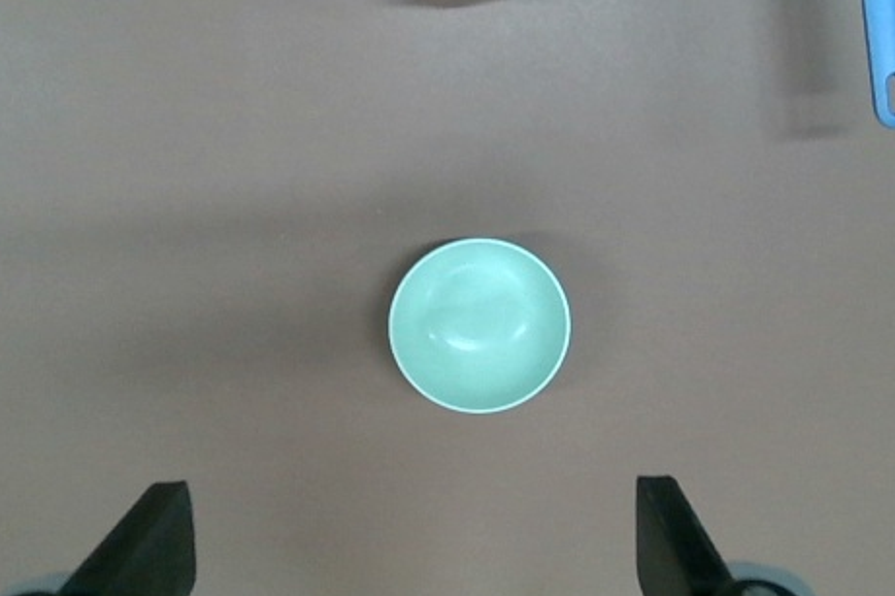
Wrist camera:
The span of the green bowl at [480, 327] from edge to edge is 14 cm.
